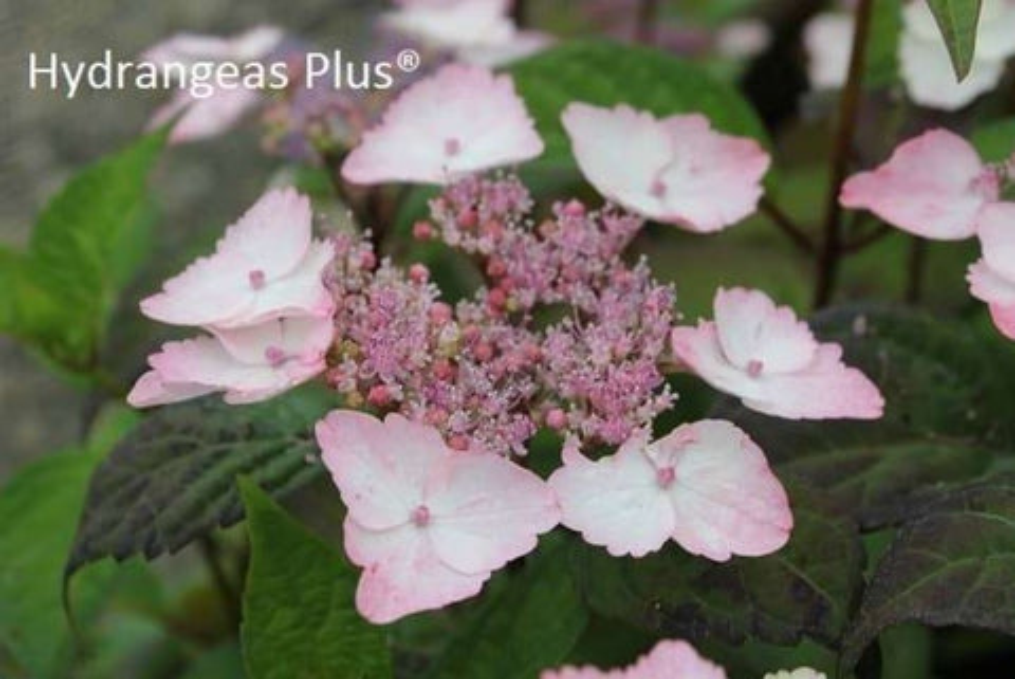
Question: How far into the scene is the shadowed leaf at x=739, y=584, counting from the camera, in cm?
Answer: ~40.2cm

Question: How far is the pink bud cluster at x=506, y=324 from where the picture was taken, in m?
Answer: ~0.417m

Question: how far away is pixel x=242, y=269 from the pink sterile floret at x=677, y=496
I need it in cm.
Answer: ~7.9cm

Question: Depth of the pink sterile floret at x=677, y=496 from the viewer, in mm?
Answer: ~395mm

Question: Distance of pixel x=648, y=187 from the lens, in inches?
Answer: ~17.9in

